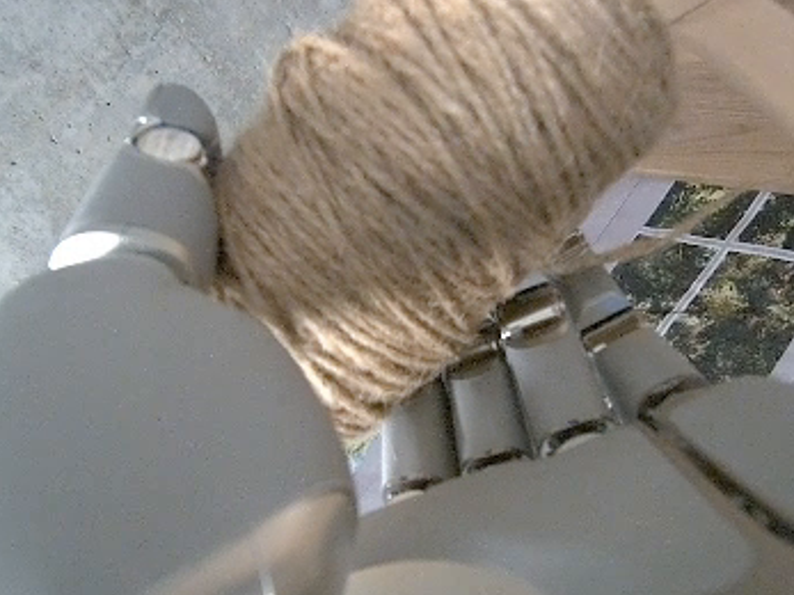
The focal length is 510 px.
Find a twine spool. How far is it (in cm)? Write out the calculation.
Position in the image: (451, 124)
Edge pixels: (314, 37), (552, 251)
Apparent size = sqrt((552 - 314)**2 + (251 - 37)**2) = 320 px
True size ~ 5.6 cm
Distance from the camera = focal length * true size / apparent size = 510 * 5.6 / 320 = 8.9 cm
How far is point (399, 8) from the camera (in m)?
0.08
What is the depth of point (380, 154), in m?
0.09
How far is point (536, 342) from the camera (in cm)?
10.8
